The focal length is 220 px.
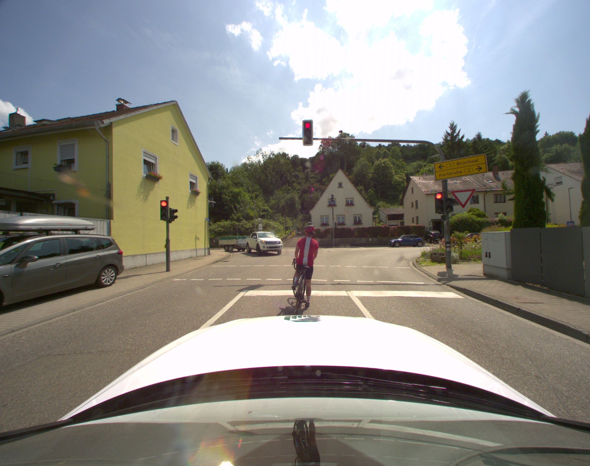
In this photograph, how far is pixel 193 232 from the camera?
1538 centimetres

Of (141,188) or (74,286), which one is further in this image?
(141,188)

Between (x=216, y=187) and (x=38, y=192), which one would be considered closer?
(x=38, y=192)

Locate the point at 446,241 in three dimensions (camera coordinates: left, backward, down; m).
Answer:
(-9.38, -14.07, 0.59)

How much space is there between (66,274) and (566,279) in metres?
11.8

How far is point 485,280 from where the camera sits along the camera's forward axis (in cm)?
631

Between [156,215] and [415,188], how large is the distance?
125 feet

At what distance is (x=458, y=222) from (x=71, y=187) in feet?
119

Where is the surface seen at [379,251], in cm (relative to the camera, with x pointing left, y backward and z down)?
(-646, -1776, 158)

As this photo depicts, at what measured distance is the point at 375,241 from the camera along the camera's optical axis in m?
28.8

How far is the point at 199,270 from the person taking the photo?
1010 cm

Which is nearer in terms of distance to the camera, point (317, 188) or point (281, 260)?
point (281, 260)

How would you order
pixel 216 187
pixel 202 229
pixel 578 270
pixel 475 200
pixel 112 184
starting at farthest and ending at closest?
pixel 216 187 > pixel 475 200 > pixel 202 229 > pixel 112 184 > pixel 578 270

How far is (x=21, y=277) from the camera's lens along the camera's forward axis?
15.5 ft

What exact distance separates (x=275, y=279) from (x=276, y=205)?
1963 inches

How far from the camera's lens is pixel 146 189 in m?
11.2

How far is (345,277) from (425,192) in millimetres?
32394

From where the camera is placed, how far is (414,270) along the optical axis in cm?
883

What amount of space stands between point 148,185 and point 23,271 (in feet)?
24.8

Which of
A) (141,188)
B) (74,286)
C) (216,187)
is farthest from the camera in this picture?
(216,187)

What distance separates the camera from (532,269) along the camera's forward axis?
5572 mm

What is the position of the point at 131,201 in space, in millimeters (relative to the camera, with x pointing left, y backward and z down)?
(7837, -10353, -1373)

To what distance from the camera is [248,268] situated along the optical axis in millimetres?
9994
